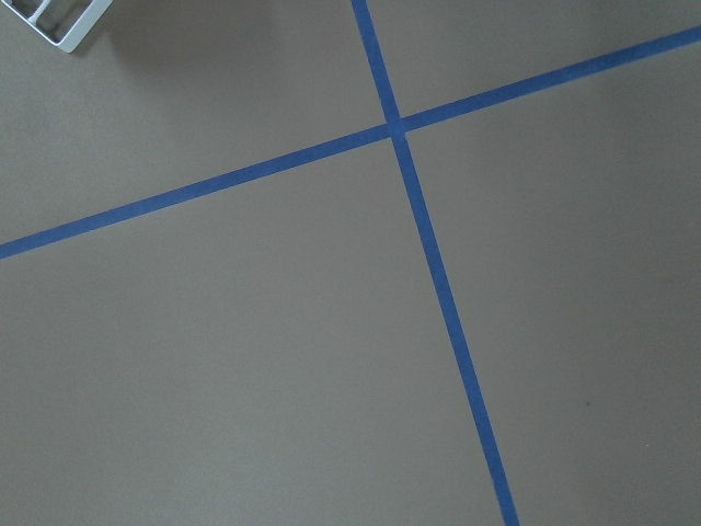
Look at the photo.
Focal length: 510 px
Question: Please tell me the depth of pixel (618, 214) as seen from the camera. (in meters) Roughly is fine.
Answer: 0.35 m.

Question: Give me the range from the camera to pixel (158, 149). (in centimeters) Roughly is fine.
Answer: 36 cm.

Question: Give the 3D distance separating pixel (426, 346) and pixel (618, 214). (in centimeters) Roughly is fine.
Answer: 16 cm.

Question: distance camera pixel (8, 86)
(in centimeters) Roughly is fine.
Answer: 36 cm.

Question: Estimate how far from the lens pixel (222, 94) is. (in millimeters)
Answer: 356 mm.

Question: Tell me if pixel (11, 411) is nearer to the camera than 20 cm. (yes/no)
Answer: No.

